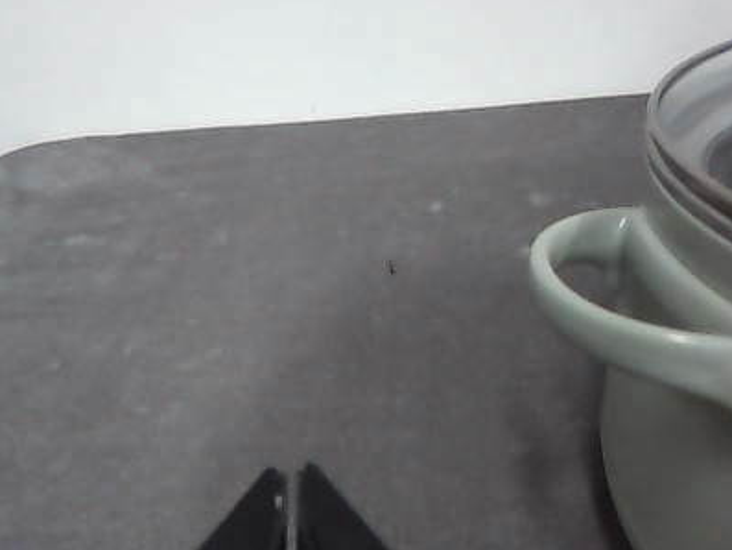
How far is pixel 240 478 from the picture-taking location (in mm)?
336

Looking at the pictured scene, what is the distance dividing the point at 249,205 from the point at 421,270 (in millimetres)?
166

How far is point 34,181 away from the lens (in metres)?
0.687

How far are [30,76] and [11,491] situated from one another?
1.610 ft

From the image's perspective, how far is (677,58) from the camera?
0.720 meters

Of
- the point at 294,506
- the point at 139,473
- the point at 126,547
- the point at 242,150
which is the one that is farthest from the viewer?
the point at 242,150

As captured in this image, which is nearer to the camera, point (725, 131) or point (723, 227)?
point (723, 227)

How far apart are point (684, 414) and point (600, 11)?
558mm

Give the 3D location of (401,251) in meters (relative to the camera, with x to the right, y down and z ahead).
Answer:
(0.021, -0.014, 0.509)

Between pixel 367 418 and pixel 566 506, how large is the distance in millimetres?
92

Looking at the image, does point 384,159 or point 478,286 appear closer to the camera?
point 478,286

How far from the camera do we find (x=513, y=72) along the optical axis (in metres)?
0.724

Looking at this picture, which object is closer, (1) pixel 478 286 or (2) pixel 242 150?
(1) pixel 478 286

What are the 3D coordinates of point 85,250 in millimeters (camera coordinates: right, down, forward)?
(-188, -17, 549)

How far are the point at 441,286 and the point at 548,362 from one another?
0.090 m

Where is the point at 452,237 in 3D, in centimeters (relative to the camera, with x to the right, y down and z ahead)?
(5.3, -2.3, 52.3)

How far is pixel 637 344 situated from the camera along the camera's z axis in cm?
18.3

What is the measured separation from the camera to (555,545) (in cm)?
29.7

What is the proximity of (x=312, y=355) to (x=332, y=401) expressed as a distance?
41 millimetres

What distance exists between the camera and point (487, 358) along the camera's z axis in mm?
401

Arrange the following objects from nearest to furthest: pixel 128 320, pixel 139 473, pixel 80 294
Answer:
pixel 139 473, pixel 128 320, pixel 80 294

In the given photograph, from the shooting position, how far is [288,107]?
0.738 metres

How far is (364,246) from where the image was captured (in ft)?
1.712
